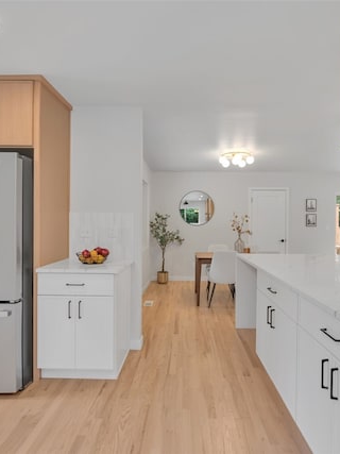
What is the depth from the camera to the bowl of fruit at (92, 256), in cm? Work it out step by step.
Edge pixels: (77, 258), (109, 251)
True span parallel to the image plane ~ 27.4 cm
Span in the image = sqrt((109 - 77)**2 + (258 - 251)**2) = 33 px
Focal length ~ 320 px
Depth = focal length * true span / span in the image = 320 * 27.4 / 33 = 265.7 cm
